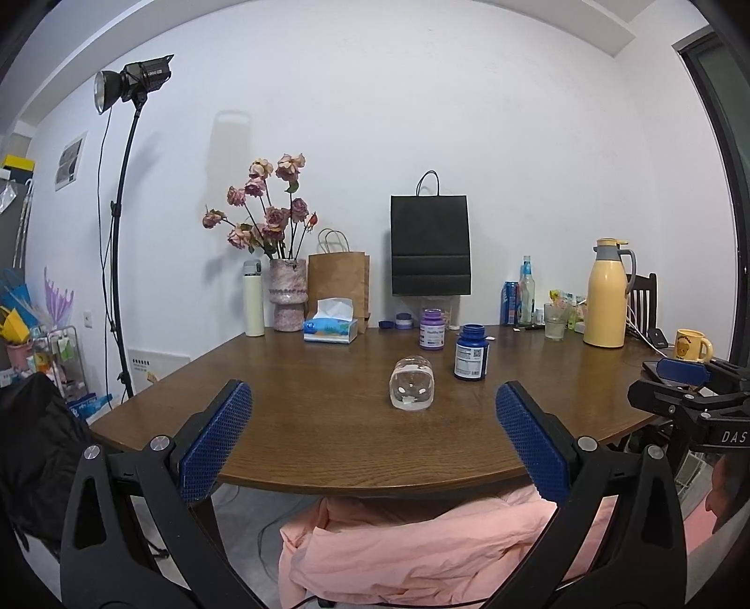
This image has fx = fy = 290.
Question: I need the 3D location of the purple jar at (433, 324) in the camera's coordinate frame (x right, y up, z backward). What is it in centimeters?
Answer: 15.0, -6.2, -70.4

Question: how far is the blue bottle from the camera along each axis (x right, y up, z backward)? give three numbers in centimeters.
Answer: 17.7, -8.6, -48.8

